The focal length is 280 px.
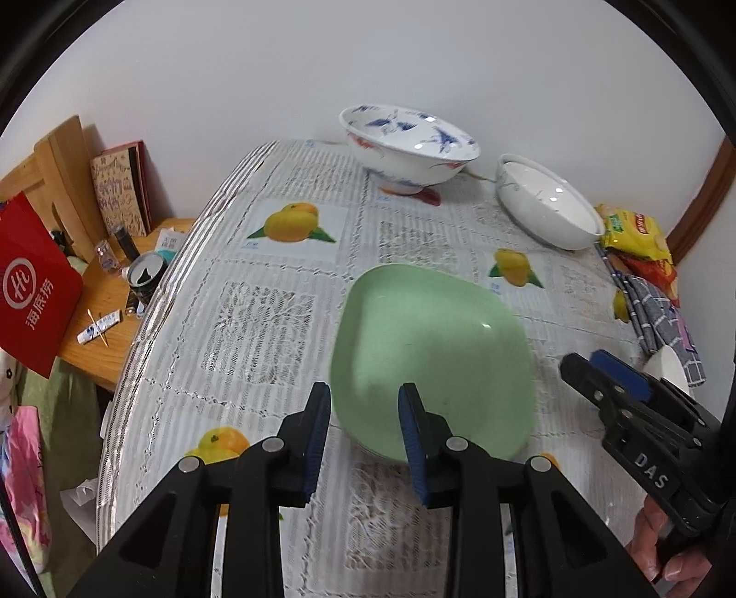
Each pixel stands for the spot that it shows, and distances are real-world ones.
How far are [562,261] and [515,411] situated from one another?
274mm

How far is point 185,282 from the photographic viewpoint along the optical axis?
0.219 m

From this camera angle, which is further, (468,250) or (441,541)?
(468,250)

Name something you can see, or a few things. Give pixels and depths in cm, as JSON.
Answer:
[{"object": "tabletop", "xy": [276, 322], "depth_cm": 21.5}]

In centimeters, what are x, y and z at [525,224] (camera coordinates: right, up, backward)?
(22.3, 13.2, -33.0)

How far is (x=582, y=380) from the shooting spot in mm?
128

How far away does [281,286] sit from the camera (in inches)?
9.18

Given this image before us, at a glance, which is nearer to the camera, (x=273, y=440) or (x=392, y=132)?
(x=273, y=440)

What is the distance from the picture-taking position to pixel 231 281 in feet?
0.749

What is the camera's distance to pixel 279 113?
0.356 meters

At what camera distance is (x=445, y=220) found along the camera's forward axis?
322mm

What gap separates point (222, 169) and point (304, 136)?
175mm

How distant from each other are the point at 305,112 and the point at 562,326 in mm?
473

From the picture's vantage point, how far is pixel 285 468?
2.85 inches

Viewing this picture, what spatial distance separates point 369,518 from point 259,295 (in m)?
0.190

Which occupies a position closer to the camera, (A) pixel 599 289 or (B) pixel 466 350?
(B) pixel 466 350

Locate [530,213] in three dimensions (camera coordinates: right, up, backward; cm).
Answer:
(21.6, 13.9, -30.4)

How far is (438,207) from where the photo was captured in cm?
33.6
